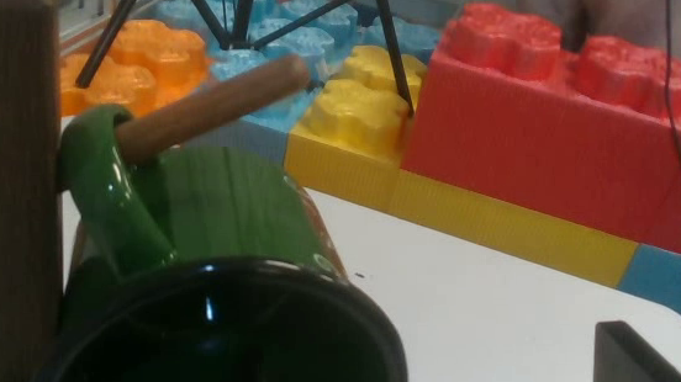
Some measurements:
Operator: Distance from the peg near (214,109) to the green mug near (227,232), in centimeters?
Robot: Straight line: 3.1 cm.
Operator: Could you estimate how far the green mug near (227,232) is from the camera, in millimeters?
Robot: 183 mm from the camera.
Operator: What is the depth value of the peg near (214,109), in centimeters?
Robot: That's 17.2 cm.
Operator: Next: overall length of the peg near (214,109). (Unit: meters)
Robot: About 0.049 m.
